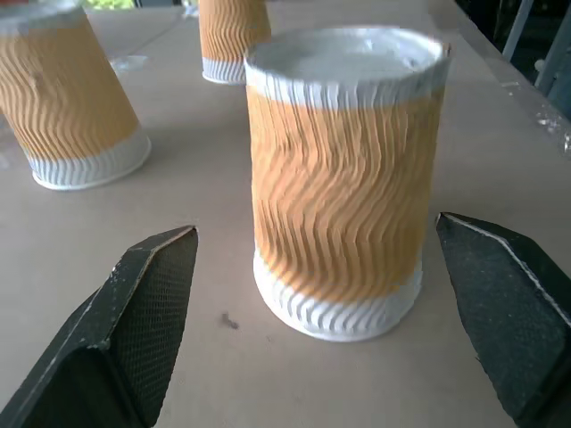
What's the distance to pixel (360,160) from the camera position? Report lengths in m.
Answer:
0.09 m
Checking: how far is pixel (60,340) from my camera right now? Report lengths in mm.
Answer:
58 mm
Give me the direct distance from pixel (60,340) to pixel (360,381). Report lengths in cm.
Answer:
9 cm
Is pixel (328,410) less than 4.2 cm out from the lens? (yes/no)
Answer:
no
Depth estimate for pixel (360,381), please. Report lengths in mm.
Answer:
111 mm
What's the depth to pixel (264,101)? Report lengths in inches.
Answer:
4 in
